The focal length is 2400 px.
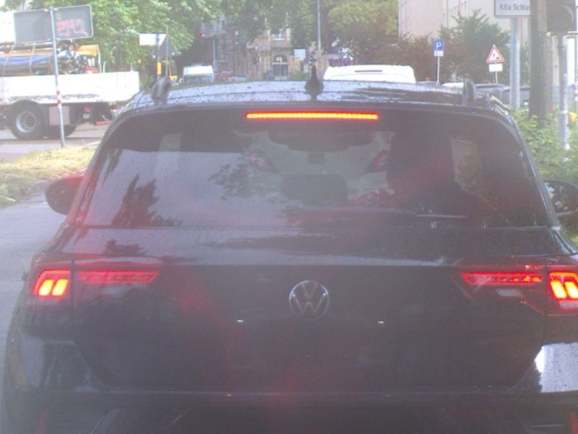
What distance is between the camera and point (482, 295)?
21.2 feet

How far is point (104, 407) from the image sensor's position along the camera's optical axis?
21.2ft

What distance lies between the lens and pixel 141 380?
6.33 m

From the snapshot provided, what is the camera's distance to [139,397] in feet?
21.1

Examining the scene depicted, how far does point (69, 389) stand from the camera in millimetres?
6411

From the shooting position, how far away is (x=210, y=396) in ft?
21.1

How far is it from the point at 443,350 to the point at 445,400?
0.16m

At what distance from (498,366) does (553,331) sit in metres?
0.18

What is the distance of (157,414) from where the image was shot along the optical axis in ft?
21.0

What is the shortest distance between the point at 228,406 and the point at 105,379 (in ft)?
1.10

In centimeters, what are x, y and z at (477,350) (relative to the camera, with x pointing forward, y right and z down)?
(644, 51, 36)

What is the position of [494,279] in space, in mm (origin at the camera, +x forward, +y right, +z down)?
(6404, 548, 165)

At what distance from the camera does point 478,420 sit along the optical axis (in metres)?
6.39

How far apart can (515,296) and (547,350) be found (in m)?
0.17

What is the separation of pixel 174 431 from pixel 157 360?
20cm

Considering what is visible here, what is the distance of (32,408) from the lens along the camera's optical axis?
21.1 feet

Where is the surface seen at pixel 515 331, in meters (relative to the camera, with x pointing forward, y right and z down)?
(6.37, 0.60, 0.30)

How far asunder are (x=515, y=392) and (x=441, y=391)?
24cm
